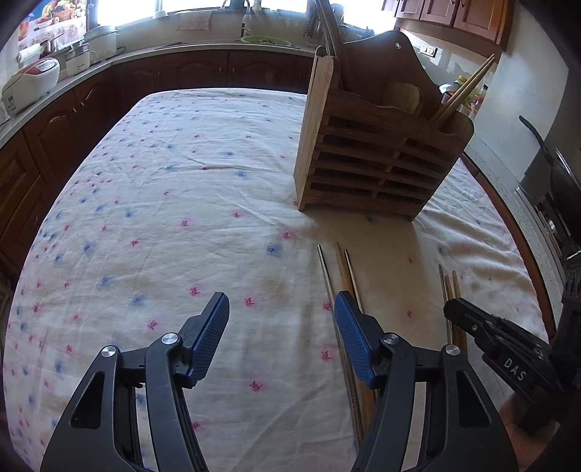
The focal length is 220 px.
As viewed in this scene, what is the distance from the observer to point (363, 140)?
149 millimetres

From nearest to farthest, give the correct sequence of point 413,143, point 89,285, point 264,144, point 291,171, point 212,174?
point 89,285 < point 413,143 < point 212,174 < point 291,171 < point 264,144

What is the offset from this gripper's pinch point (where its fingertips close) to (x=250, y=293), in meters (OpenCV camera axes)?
(-0.020, 0.003, 0.021)

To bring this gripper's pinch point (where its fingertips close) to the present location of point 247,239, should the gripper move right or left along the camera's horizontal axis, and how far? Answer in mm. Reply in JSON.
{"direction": "left", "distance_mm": 25}

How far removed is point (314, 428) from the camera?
0.330 feet

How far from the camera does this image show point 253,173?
22.9cm

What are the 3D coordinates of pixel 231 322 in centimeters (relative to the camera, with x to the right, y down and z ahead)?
(-3.1, 5.5, 13.7)

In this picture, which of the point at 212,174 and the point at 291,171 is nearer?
the point at 212,174

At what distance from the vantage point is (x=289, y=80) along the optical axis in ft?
3.23

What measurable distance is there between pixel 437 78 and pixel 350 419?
5.452 ft

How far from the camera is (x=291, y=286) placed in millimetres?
159

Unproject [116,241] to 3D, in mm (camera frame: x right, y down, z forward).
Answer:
(-139, 2, 155)

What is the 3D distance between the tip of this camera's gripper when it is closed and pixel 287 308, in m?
0.02

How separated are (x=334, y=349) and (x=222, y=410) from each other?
0.274 ft

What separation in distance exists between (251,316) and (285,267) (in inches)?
1.80

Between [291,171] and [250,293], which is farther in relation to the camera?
[291,171]

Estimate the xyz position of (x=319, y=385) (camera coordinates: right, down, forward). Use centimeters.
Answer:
(2.5, 9.4, 11.9)

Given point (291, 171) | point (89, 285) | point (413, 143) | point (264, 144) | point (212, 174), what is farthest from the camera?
point (264, 144)

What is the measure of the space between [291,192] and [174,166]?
0.13 meters

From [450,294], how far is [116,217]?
33.5cm

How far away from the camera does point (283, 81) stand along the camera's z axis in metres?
0.99

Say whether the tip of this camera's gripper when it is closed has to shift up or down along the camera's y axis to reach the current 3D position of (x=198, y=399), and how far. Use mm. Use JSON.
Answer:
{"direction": "down", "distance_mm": 62}

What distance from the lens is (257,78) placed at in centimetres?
96.3

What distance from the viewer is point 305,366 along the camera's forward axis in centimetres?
12.7

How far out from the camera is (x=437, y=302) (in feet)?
0.55

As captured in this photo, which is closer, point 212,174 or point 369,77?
point 369,77

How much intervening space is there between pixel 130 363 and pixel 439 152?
0.830 feet
